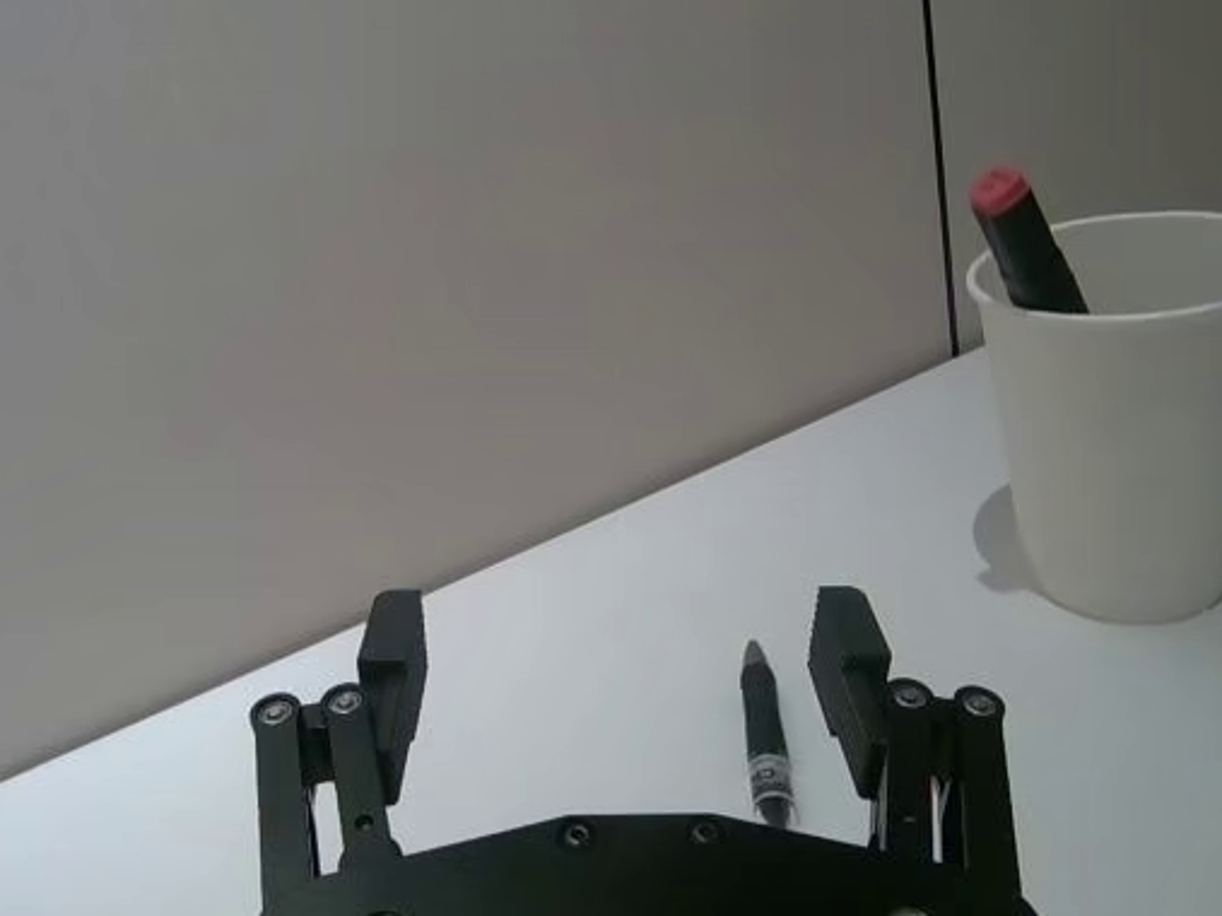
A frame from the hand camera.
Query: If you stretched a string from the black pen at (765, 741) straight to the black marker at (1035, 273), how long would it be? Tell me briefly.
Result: Estimated: 15.5 centimeters.
